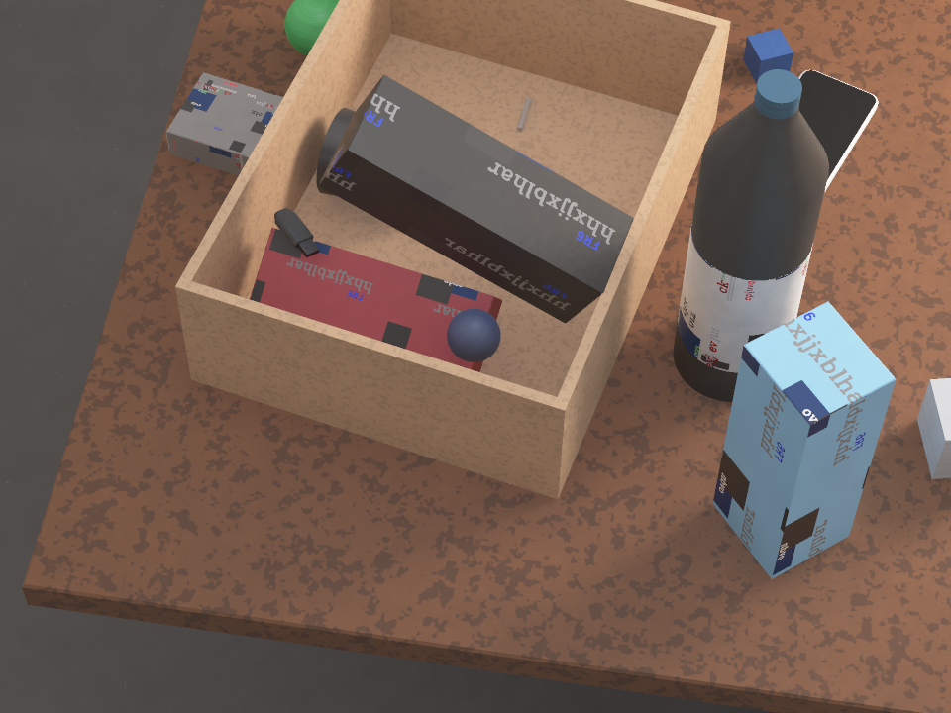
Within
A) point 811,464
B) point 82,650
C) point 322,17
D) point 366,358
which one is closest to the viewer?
point 811,464

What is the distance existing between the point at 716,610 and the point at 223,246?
17.85 inches

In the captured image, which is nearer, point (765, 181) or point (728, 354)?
point (765, 181)

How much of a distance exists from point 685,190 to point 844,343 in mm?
362

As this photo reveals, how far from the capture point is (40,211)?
254.1 cm

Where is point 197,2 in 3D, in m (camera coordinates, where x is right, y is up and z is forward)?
(-0.351, 0.448, 2.737)

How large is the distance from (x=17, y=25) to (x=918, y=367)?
56.79 inches

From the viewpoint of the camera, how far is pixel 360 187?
1570 millimetres

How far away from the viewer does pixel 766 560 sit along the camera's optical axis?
1568 mm

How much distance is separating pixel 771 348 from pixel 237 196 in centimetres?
43.1

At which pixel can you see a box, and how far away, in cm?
(800, 438), 142.7 cm

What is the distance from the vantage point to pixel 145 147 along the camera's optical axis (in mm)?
2599

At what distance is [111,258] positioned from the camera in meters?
2.50

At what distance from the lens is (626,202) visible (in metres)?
1.77

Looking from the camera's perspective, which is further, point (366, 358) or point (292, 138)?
point (292, 138)

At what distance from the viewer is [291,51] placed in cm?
186.7

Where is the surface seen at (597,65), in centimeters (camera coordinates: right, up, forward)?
(10.2, 24.4, 181.3)

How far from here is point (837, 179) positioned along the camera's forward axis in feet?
5.88
